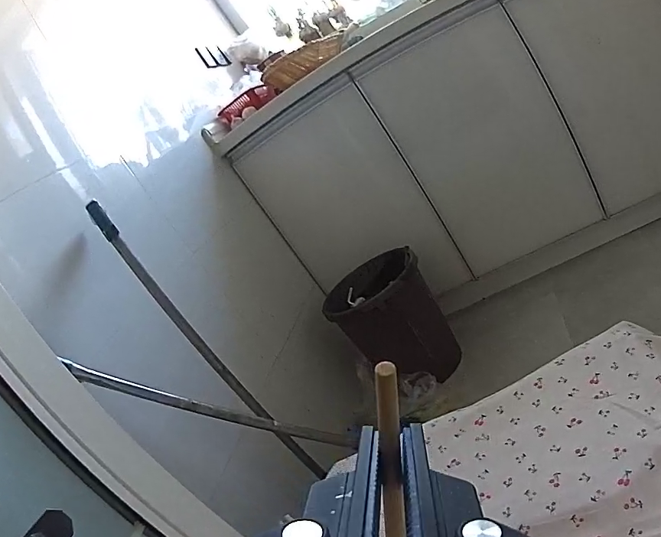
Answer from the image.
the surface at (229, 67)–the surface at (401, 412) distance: 1276 millimetres
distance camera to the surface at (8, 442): 397 millimetres
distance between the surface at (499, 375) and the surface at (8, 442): 959 millimetres
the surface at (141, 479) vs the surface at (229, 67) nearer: the surface at (141, 479)
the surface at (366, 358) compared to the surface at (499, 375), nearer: the surface at (499, 375)
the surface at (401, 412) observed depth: 1009 millimetres
